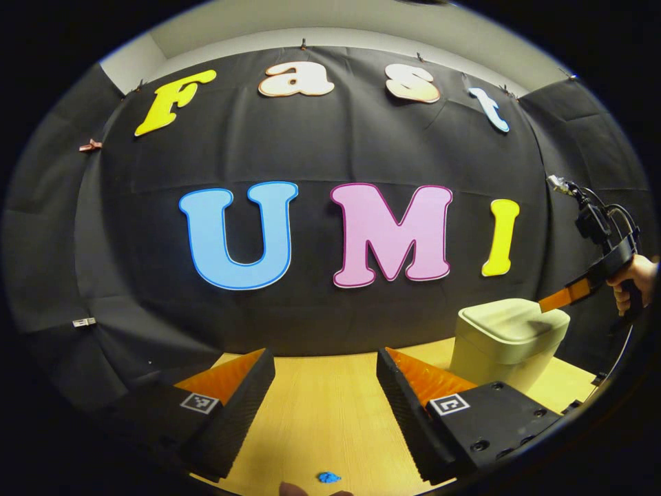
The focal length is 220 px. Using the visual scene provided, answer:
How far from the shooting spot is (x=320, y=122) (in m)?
0.34

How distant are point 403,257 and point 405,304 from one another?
120 millimetres

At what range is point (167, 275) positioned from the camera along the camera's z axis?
1.154 feet

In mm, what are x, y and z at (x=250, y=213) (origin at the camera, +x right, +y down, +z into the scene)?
(-137, -69, 360)

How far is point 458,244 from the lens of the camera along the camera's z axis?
41.5 cm

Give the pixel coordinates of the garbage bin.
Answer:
[506,344]

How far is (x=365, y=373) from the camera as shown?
0.37 m

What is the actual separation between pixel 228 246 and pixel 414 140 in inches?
16.56

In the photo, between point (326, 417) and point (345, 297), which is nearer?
point (326, 417)

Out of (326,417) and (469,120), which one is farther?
(469,120)

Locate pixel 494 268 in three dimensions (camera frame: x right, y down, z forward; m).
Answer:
(0.409, 0.055, 0.435)

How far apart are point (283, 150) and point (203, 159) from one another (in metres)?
0.15

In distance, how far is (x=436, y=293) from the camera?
430 mm

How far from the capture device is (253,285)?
380 mm

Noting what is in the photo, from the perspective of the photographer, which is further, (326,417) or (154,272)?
(154,272)

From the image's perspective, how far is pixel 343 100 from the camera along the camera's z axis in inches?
13.30

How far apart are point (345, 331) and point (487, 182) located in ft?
1.65

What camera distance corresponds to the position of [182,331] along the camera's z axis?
1.242ft
